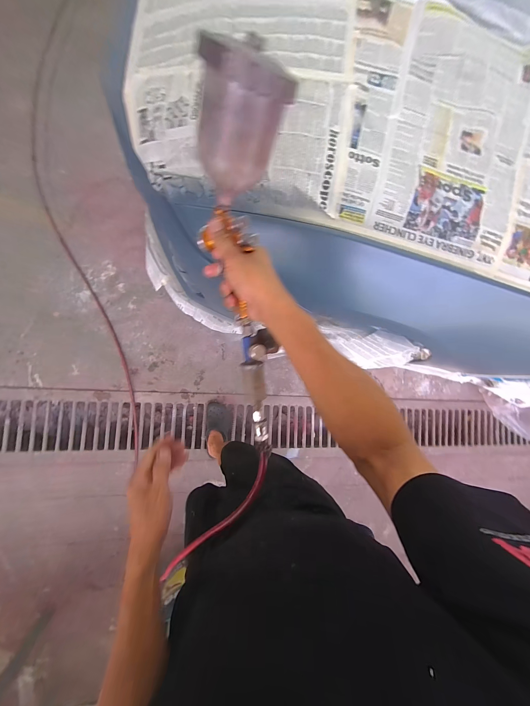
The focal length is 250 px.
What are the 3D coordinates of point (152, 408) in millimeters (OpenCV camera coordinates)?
(-573, 282, 1282)

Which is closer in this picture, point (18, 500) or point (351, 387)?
point (351, 387)

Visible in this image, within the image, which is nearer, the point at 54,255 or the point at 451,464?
the point at 54,255

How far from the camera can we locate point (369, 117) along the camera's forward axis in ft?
1.841

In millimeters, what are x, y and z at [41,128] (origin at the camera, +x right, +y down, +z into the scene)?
(-1202, -1209, 1358)

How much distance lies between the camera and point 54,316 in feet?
4.012

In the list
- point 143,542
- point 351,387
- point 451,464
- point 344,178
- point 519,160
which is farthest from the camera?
point 451,464

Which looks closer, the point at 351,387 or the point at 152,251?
the point at 351,387

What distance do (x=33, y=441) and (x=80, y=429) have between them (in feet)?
0.659

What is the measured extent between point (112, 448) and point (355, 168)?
57.86 inches

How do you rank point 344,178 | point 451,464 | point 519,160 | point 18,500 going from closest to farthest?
point 344,178
point 519,160
point 18,500
point 451,464

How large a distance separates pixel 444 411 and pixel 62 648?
2385 mm

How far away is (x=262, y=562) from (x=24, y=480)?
55.89 inches

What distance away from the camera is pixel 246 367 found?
37.5cm

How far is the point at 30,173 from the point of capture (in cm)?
130.8

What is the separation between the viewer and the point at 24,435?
1.186 meters

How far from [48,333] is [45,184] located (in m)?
0.794

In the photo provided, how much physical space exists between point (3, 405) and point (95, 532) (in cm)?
76.0

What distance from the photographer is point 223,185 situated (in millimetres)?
322

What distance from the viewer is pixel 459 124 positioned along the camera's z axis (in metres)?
0.590

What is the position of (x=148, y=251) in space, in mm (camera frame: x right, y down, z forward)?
(-552, -478, 1192)

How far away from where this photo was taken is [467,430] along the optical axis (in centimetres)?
162.3

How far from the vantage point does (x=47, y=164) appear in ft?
4.369
